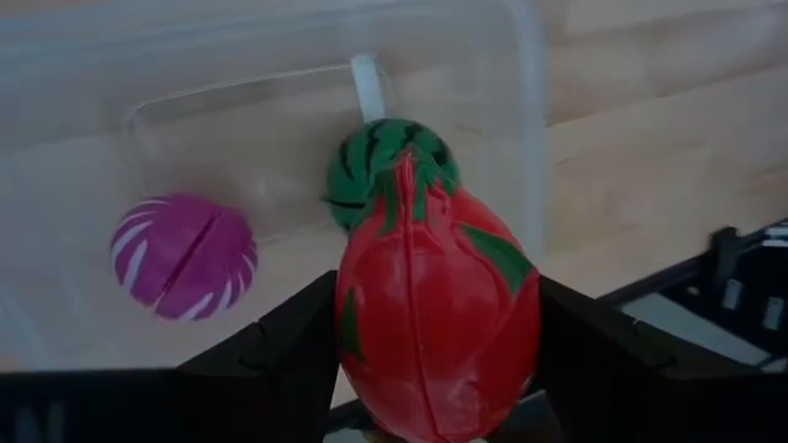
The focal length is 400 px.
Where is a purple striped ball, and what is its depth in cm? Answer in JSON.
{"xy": [185, 247], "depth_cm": 15.5}
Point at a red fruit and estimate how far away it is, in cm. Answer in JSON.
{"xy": [436, 302], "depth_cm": 7.4}
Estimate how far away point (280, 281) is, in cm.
22.6
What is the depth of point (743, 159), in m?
0.332
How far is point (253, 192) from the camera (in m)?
0.203
